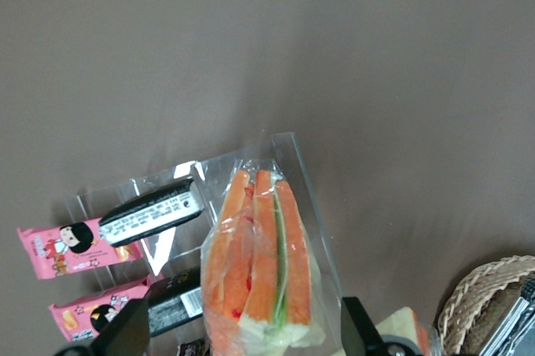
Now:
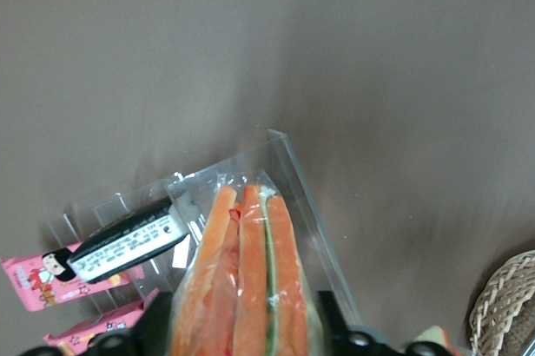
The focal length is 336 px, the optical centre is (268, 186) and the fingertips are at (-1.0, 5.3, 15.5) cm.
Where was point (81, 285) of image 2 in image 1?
[92, 257]
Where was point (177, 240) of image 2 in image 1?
[194, 214]
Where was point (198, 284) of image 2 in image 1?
[224, 235]
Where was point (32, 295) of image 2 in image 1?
[46, 264]
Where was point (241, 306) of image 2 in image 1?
[259, 249]
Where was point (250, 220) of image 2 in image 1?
[262, 195]
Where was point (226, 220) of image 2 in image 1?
[242, 194]
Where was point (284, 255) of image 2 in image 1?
[290, 222]
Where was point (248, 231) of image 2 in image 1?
[261, 203]
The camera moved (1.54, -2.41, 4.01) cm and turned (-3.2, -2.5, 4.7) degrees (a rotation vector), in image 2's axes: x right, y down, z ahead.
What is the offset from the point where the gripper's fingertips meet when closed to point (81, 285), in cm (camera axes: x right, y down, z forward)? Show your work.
Same point in image 1: (92, 257)
Lens distortion: small
Without the rotation = (92, 257) rotated by (3.2, 2.5, -4.7) degrees = (117, 249)
Disparity in x = 117 - 81 = 36 px
Pixels from centre = 117 - 268 = -151 px
Depth = (focal length * move right - pixels from centre * move ahead) / disparity = (336 * 1.54 - (-151) * 4.01) / 36 = (517.44 - (-605.51)) / 36 = 1122.95 / 36 = 31.2 cm
Right of the camera: about -17.7 cm
Down from the camera: about 9.3 cm
Offset = (right, down, depth) - fingertips = (-17.7, 9.3, 31.2) - (-1.0, 5.3, 15.5) = (-16.7, 4.0, 15.7) cm
Between the fingers? no
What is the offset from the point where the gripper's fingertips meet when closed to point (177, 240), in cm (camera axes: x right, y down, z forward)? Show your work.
Same point in image 1: (194, 214)
Lens distortion: small
Without the rotation = (194, 214) rotated by (3.2, 2.5, -4.7) degrees = (211, 200)
Disparity in y = 200 - 240 = -40 px
Pixels from centre = 200 - 186 = 14 px
Depth = (focal length * move down - pixels from centre * move ahead) / disparity = (336 * (-2.41) - 14 * 4.01) / (-40) = (-809.76 - 56.14) / (-40) = -865.9 / (-40) = 21.6 cm
Right of the camera = (x - centre x) * depth / focal length = (177 - 268) * 21.6 / 336 = -5.9 cm
Down from the camera = (y - centre y) * depth / focal length = (240 - 186) * 21.6 / 336 = 3.5 cm
Offset = (right, down, depth) - fingertips = (-5.9, 3.5, 21.6) - (-1.0, 5.3, 15.5) = (-4.9, -1.8, 6.1) cm
Between the fingers? no
